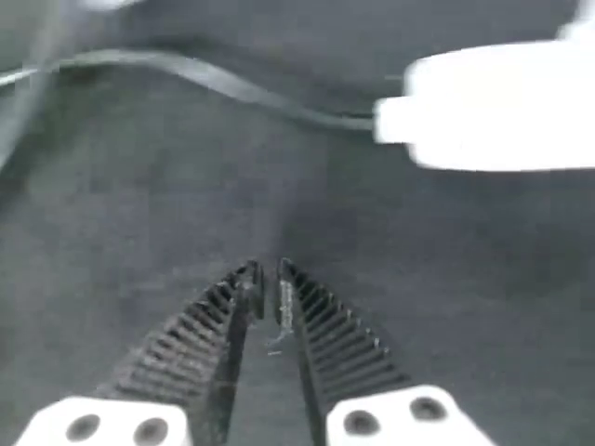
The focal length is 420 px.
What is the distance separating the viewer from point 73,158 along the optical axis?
0.119 meters

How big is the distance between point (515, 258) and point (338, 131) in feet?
0.215

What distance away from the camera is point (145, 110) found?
0.113 metres

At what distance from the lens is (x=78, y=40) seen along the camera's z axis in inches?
4.20

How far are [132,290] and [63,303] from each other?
0.024 m

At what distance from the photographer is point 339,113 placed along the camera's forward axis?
11.1cm

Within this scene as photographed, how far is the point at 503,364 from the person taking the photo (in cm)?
14.1

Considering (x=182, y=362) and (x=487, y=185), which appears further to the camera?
(x=487, y=185)

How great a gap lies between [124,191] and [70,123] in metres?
0.023

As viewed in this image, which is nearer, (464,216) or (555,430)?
(464,216)

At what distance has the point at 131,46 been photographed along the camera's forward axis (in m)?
0.107

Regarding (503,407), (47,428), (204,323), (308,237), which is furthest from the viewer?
(503,407)

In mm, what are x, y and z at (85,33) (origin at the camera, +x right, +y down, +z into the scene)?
(-52, -46, 106)

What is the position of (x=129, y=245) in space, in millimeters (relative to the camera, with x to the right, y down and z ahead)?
(-49, 9, 128)

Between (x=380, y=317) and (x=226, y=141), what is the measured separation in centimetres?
7.3

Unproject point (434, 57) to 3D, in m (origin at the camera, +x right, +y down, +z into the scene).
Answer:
(0.035, -0.039, 0.104)

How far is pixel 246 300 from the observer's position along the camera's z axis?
0.376 feet

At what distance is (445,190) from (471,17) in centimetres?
4.4

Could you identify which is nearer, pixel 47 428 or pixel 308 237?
pixel 47 428

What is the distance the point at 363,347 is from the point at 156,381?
4.5 centimetres

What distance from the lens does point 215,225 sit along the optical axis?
0.125 metres

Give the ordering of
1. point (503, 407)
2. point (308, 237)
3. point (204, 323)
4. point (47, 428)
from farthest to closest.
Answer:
point (503, 407) > point (308, 237) > point (204, 323) > point (47, 428)

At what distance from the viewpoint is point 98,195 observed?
12.3 cm
